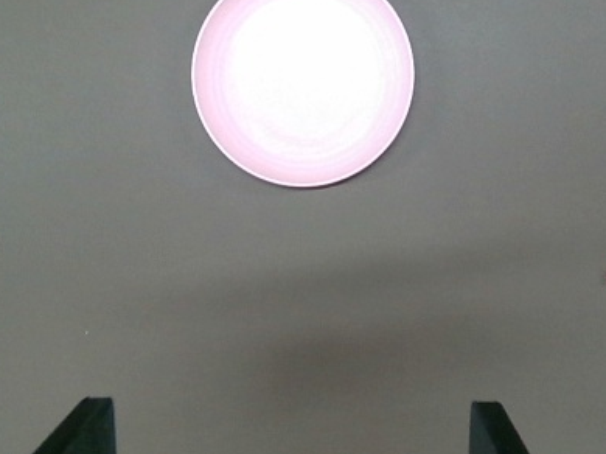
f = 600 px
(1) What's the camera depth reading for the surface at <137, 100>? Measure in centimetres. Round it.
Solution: 56 centimetres
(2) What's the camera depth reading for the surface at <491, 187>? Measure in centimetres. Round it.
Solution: 55 centimetres
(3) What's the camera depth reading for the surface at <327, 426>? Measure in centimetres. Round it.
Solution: 59 centimetres
